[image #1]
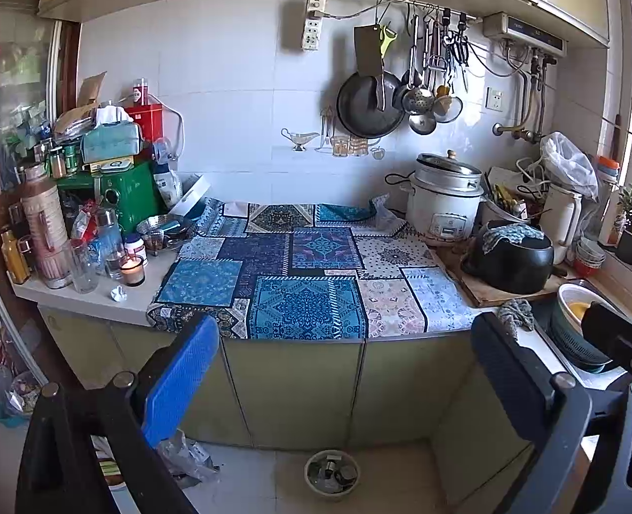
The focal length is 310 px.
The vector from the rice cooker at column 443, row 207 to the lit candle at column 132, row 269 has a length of 83.8 cm.
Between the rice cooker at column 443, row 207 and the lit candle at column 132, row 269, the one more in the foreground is the lit candle.
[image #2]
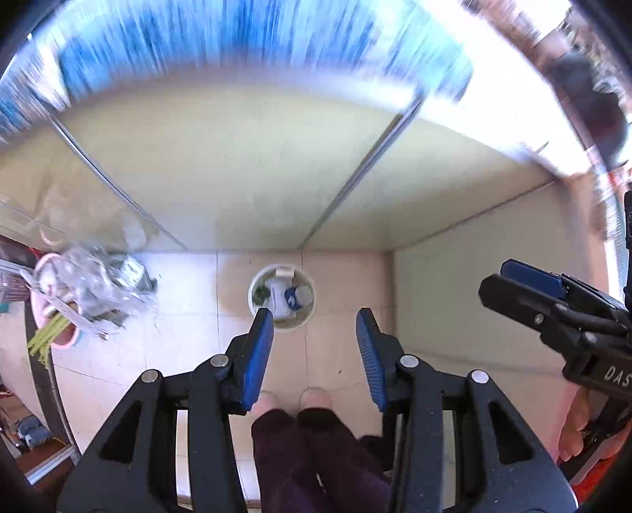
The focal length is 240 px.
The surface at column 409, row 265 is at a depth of 70.3 cm.
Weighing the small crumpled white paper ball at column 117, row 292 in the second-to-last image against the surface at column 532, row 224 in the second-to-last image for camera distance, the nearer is the small crumpled white paper ball at column 117, row 292 in the second-to-last image.
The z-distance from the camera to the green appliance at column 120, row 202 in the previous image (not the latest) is 69.8 cm.
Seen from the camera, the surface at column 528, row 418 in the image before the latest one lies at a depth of 6.4 cm.
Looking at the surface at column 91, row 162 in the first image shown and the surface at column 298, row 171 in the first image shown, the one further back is the surface at column 298, row 171 in the first image shown.
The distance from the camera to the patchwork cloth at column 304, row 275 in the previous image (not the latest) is 75.1 cm.
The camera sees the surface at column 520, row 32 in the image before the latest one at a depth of 61.7 cm.
